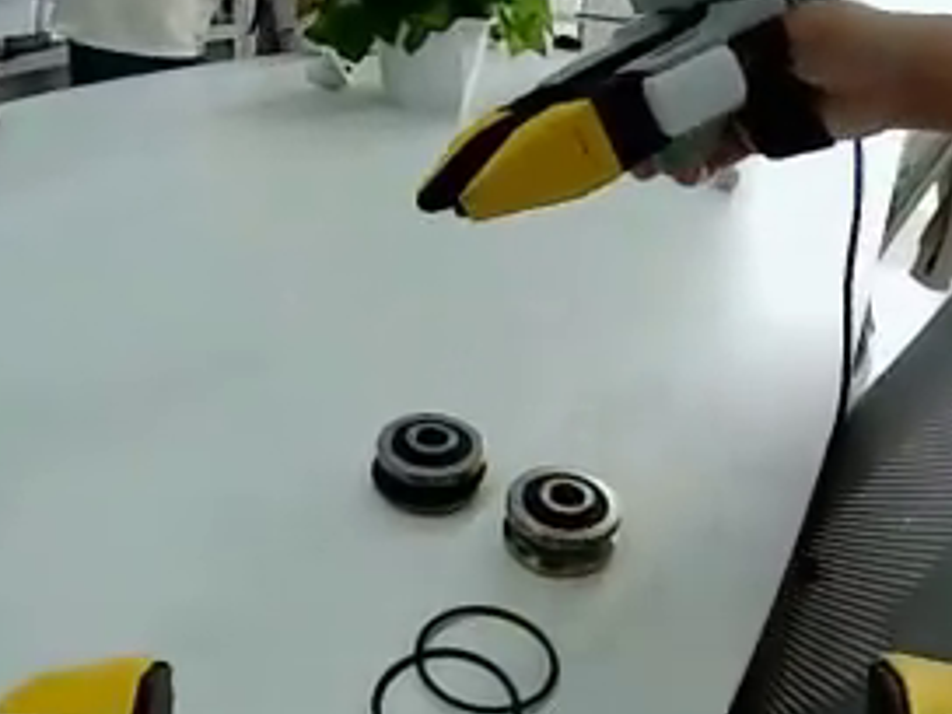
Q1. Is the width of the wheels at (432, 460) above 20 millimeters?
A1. Yes.

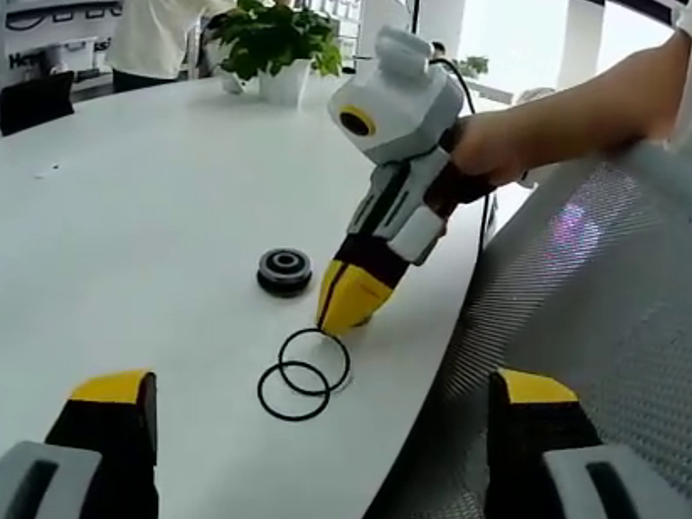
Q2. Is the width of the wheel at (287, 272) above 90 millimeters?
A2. No.

